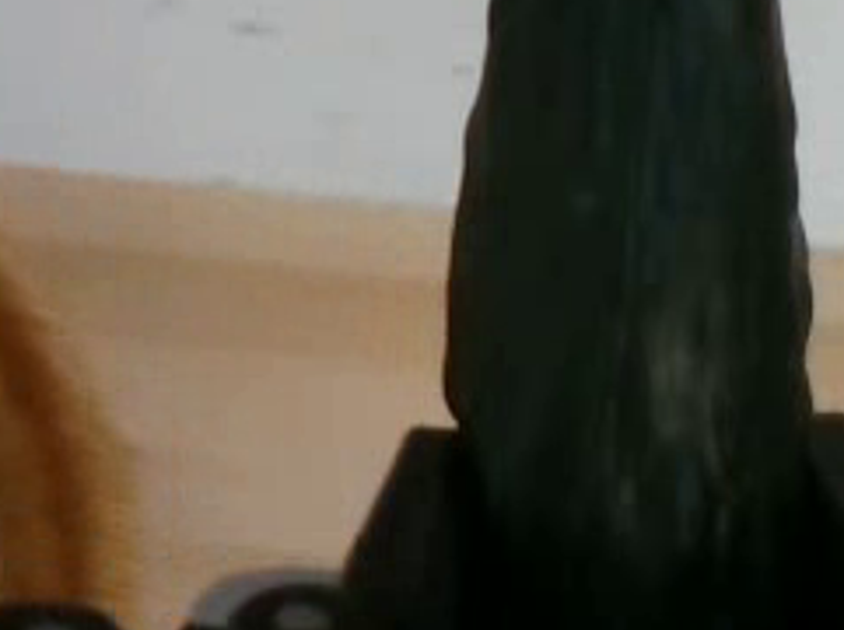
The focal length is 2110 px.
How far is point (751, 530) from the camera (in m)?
0.162
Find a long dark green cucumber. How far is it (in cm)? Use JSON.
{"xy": [628, 306], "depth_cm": 16.4}
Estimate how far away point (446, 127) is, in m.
0.532
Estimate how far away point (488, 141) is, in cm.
17.7
